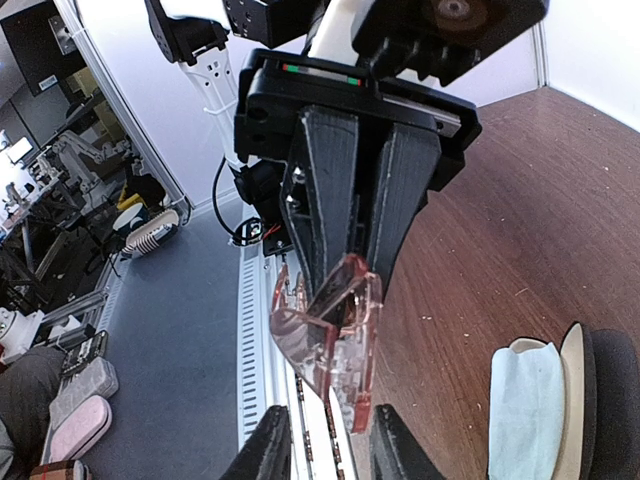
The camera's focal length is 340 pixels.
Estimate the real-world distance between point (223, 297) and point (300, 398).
0.238 metres.
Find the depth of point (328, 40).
0.111 metres.
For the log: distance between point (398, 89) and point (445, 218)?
0.404 metres.
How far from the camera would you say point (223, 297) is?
0.535 metres.
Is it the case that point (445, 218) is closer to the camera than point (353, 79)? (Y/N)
N.
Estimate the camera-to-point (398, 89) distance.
0.122 metres.
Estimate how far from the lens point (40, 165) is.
2.955 metres.
